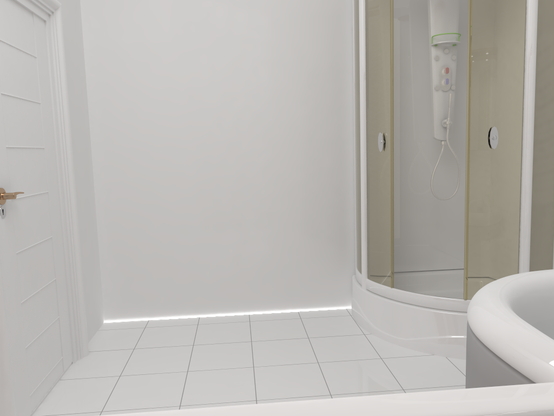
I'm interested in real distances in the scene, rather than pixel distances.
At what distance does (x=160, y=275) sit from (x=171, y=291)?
130 mm

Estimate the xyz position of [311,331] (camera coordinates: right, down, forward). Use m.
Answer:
(0.21, 0.75, 2.90)

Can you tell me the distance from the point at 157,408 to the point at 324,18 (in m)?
2.45

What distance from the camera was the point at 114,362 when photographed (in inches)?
101

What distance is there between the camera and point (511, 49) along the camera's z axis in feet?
7.49

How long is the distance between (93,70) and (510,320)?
2734mm

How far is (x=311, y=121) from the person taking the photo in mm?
3140

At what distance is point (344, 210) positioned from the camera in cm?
323

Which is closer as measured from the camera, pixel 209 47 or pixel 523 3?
pixel 523 3

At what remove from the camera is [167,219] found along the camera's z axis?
10.3 ft

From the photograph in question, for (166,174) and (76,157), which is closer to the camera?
(76,157)

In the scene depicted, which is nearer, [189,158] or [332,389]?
[332,389]

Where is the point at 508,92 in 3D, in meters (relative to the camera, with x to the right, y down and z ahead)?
(1.12, -0.55, 2.31)

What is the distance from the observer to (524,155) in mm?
2333

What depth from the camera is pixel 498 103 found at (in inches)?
91.1

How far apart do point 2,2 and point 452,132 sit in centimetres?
249

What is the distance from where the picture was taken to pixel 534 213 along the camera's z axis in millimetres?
2390

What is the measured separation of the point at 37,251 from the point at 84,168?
2.79ft

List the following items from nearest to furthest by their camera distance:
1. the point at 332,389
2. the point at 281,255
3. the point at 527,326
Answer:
the point at 527,326 → the point at 332,389 → the point at 281,255

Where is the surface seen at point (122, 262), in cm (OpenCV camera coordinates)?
(-101, 36, 314)

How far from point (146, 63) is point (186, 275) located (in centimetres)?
139

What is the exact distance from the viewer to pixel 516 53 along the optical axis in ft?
7.50

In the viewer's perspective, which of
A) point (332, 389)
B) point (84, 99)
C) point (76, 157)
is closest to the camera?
point (332, 389)
